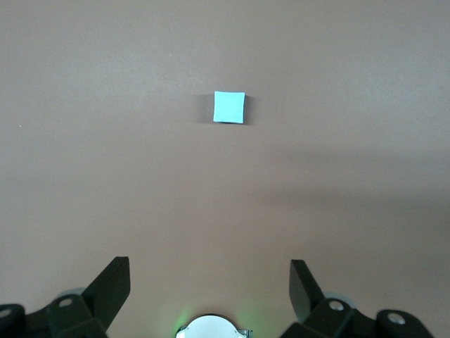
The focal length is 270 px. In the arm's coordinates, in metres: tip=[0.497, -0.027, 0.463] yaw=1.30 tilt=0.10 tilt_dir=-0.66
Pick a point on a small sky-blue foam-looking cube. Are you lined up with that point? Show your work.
Small sky-blue foam-looking cube: at (228, 103)
Where the gripper would land: (230, 163)
Gap right in the picture ≈ 0.002 m
Gap up in the picture ≈ 0.127 m
Picture right, in the arm's axes = (cos(yaw), sin(yaw)) = (cos(1.30), sin(1.30)) = (0.267, 0.964)
Picture up, in the arm's axes = (-sin(yaw), cos(yaw)) = (-0.964, 0.267)
Move = gap right × picture right + gap up × picture up = 0.002 × (0.267, 0.964) + 0.127 × (-0.964, 0.267) = (-0.122, 0.036) m
New position = tip + move = (0.497, -0.027) + (-0.122, 0.036) = (0.375, 0.009) m
Distance to move = √((-0.122)² + 0.036²) = 0.127 m
Lined up (within 0.02 m)? 0.127 ≥ 0.02, so no
